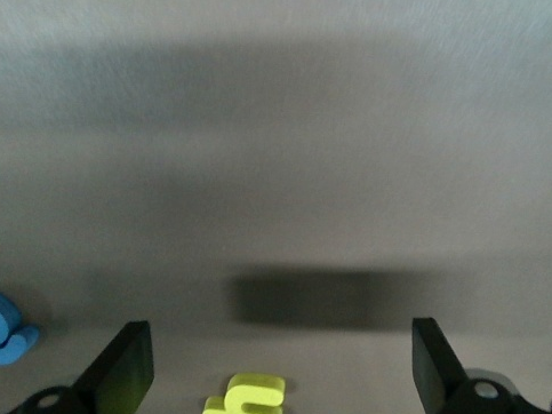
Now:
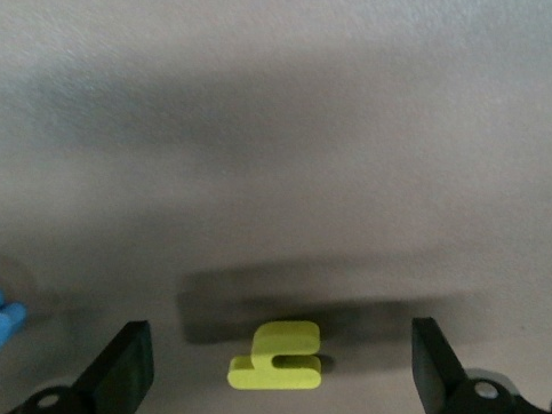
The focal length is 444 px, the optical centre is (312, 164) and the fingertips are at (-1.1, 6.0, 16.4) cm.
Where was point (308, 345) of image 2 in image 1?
[273, 398]
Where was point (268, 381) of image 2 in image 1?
out of view
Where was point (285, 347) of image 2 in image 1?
[254, 396]
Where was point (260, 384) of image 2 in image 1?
out of view
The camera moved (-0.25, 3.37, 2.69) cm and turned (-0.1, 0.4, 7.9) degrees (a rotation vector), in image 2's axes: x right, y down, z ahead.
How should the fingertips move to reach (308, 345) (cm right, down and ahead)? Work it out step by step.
In image 1: (273, 398)
Lens distortion: small
With the camera's turn undone = (273, 398) rotated by (0.1, -0.4, -7.9) degrees = (302, 400)
Disparity in y = 400 − 345 = 55 px
Pixels from centre = 400 − 164 = 236 px
Depth = (focal length × move down − pixels from centre × move ahead) / disparity = (444 × 3.37 − 236 × 2.69) / 55 = (1496.28 − 634.84) / 55 = 861.44 / 55 = 15.7 cm
Right of the camera = (x − centre x) × depth / focal length = (308 − 312) × 15.7 / 444 = -0.1 cm
Down from the camera = (y − centre y) × depth / focal length = (345 − 164) × 15.7 / 444 = 6.4 cm
From the fingertips = (right, down, depth) − fingertips = (-0.1, 6.4, 15.7) − (-1.1, 6.0, 16.4) = (1.0, 0.4, -0.7) cm
If I closed now, would that point be between the fingertips? yes
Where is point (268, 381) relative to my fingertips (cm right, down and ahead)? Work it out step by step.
In image 1: out of view, so can't triangulate
Estimated depth ≈ 15.7 cm
Right of the camera = (x − centre x) × depth / focal length = (268 − 312) × 15.7 / 444 = -1.6 cm
Down from the camera = (y − centre y) × depth / focal length = (381 − 164) × 15.7 / 444 = 7.7 cm
From the fingertips = (right, down, depth) − fingertips = (-1.6, 7.7, 15.7) − (-1.1, 6.0, 16.4) = (-0.5, 1.7, -0.7) cm
If I closed now, would that point be between the fingertips? maybe
